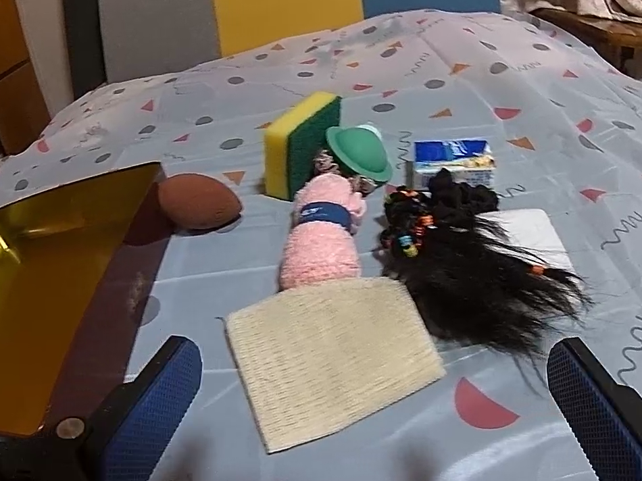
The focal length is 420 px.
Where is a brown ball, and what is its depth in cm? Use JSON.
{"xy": [197, 202], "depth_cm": 32.7}
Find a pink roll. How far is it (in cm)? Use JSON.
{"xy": [319, 242], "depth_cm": 26.6}
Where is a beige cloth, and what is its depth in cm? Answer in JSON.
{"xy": [332, 357], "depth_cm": 21.5}
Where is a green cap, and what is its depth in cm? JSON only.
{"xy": [359, 155], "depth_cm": 37.7}
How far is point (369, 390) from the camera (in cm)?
20.2
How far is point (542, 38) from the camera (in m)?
0.69
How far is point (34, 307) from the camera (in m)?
0.28
